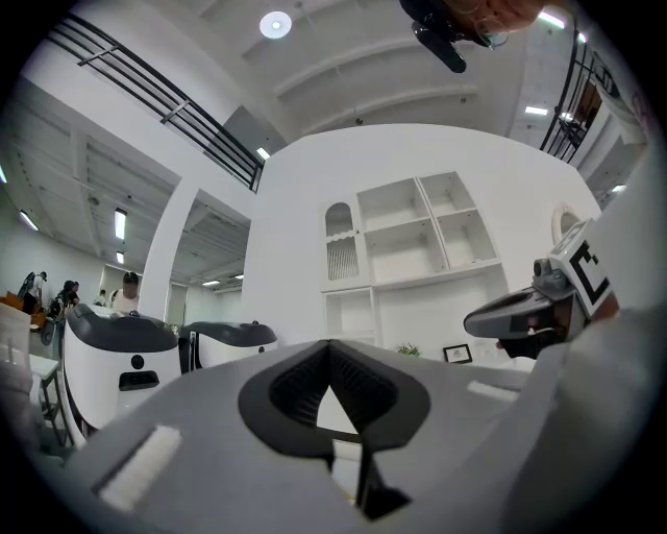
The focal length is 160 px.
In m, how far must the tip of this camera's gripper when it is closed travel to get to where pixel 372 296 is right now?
0.714

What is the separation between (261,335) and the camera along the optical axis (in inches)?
35.09

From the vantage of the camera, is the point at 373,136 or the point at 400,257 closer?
the point at 400,257

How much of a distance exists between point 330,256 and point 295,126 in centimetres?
484.0

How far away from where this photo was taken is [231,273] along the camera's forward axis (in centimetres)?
418.6

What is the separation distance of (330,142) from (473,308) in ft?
7.482

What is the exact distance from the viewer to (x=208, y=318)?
180.37 inches

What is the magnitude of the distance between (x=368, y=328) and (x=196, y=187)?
2041 millimetres

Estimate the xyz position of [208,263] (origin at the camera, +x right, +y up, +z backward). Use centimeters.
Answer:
(-331.3, 4.5, -365.8)

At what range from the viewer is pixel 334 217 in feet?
3.356

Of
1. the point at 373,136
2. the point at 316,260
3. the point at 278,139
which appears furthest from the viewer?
the point at 278,139

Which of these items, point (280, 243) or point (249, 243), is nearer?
point (280, 243)

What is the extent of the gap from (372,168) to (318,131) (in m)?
4.130

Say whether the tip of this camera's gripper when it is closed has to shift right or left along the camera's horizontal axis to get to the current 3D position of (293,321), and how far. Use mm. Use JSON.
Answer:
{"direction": "left", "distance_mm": 311}

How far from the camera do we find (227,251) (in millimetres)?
3176

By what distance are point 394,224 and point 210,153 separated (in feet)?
8.106

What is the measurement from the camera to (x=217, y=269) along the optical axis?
400.5 cm

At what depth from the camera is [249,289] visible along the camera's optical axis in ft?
5.116

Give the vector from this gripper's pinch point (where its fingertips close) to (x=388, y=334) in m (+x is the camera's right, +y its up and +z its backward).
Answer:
(0.357, -0.387, -0.808)

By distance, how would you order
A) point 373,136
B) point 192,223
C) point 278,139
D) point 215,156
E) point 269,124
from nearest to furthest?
1. point 373,136
2. point 215,156
3. point 192,223
4. point 269,124
5. point 278,139

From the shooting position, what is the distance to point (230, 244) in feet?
9.436

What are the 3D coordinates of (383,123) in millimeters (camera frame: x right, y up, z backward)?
(1407, 3815, -3269)

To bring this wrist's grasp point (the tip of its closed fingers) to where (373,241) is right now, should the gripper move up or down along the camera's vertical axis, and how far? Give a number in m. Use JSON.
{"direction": "up", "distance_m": 0.211}

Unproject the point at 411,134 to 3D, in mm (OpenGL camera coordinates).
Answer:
(851, 1390, -1271)

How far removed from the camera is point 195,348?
688 mm

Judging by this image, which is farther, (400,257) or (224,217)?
(224,217)

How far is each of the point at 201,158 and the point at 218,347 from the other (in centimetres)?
192.2
